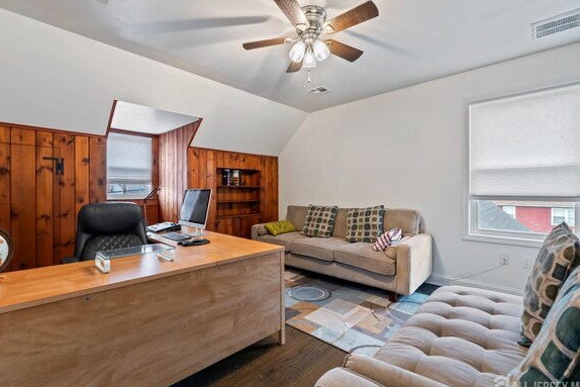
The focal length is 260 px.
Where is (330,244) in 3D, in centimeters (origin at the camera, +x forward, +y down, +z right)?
(346, 65, 52)

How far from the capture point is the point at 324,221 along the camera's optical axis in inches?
159

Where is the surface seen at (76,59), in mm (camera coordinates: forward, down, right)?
(2385, -1271, -2027)

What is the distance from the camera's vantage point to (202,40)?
2355mm

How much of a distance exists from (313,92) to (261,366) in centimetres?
326

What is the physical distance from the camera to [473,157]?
3.18 m

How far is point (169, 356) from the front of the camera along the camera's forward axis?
4.78 feet

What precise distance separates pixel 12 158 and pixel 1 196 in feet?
1.32

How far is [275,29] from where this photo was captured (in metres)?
2.24

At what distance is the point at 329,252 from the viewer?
3290mm

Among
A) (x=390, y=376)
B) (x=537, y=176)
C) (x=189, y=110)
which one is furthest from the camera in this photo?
(x=189, y=110)

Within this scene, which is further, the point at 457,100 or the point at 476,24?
the point at 457,100

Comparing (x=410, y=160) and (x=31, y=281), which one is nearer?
(x=31, y=281)

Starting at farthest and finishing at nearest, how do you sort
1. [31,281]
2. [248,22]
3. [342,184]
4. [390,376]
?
[342,184] > [248,22] > [31,281] > [390,376]

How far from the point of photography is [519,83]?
2.87 meters

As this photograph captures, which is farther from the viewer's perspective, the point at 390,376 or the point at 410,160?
the point at 410,160

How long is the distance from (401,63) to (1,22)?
11.7 ft

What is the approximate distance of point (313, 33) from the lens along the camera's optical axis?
2014 mm

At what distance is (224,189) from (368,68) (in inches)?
121

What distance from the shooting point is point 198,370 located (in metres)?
1.57

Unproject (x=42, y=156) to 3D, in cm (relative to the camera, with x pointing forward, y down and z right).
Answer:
(277, -41, -272)

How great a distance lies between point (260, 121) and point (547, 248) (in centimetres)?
375

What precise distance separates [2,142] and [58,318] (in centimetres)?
259
